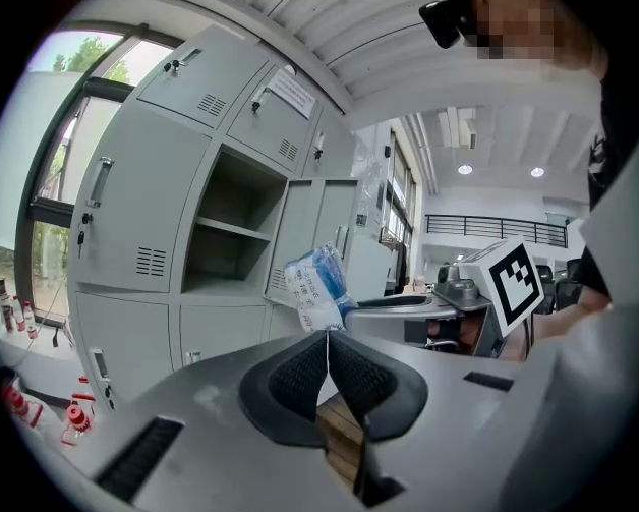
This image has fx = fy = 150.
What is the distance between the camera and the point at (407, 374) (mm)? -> That's 49 millimetres.
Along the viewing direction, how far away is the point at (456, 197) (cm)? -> It's about 479 centimetres away.
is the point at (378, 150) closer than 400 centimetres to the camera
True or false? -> True
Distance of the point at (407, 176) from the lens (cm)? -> It's 458 centimetres away.
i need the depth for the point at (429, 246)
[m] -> Depth: 5.37 metres.
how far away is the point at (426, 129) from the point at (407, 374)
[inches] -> I'd say 225 inches.
